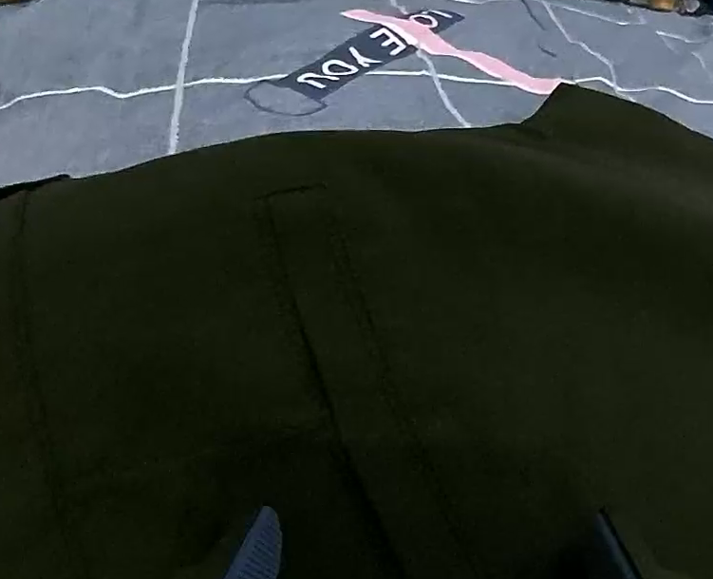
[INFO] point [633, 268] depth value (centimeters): 16.9
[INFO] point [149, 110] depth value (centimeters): 23.5
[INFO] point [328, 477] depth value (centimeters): 12.0
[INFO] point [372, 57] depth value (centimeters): 28.5
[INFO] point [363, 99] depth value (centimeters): 25.7
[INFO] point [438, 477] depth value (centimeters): 12.1
